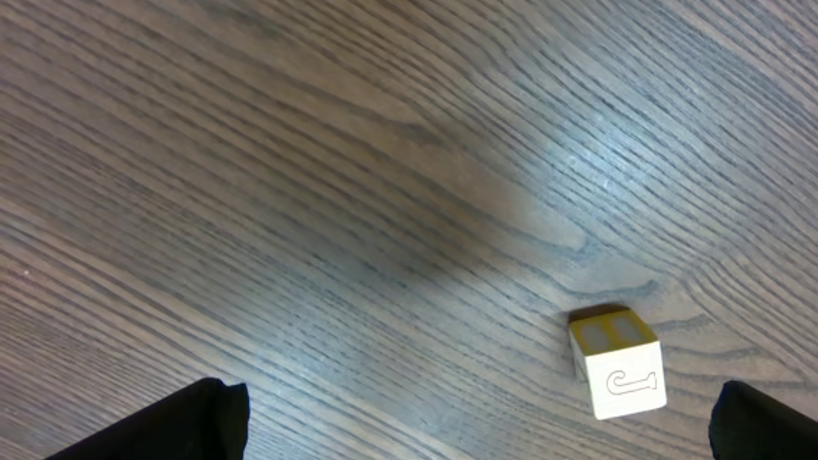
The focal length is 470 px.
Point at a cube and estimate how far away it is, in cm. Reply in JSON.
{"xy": [612, 341], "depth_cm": 18.7}
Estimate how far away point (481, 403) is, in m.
0.220
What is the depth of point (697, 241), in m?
0.199
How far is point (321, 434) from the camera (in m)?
0.224
